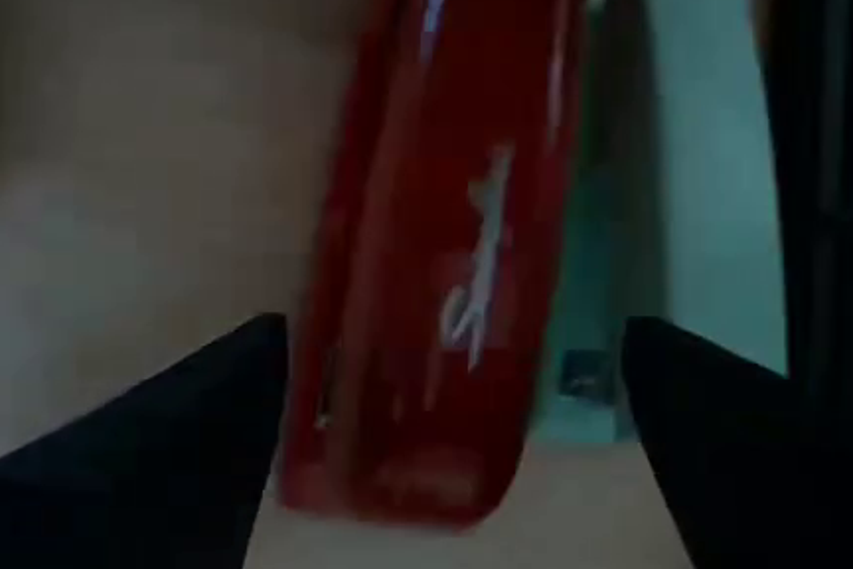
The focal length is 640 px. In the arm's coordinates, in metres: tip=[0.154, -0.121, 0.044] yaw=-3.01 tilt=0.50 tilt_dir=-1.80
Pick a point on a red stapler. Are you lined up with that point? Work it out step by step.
Red stapler: at (447, 249)
Going straight down, the gripper lands at: (450, 339)
Error right in the picture ~ -0.001 m
Error up in the picture ~ 0.015 m
Picture right, in the arm's axes = (cos(yaw), sin(yaw)) = (cos(-3.01), sin(-3.01)) = (-0.991, -0.131)
Picture up, in the arm's axes = (-sin(yaw), cos(yaw)) = (0.131, -0.991)
Move = error right * picture right + error up * picture up = -0.001 * (-0.991, -0.131) + 0.015 * (0.131, -0.991) = (0.003, -0.015) m
Target = tip + move = (0.154, -0.121) + (0.003, -0.015) = (0.157, -0.136) m
Length of the move = sqrt(0.003**2 + (-0.015)**2) = 0.015 m
Lined up (within 0.02 m)? 0.015 < 0.02, so yes
